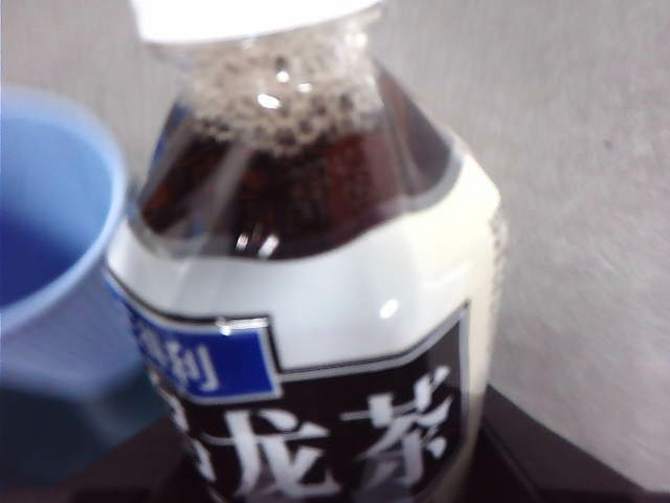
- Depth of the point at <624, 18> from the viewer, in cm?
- Approx. 42.9 cm
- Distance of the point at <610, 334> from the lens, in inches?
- Approx. 10.4 in
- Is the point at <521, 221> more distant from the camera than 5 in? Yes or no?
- Yes
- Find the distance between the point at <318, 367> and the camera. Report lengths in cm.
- Approx. 5.3 cm
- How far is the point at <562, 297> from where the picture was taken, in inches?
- Approx. 10.7 in
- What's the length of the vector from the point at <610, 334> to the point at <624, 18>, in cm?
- Approx. 32.5 cm
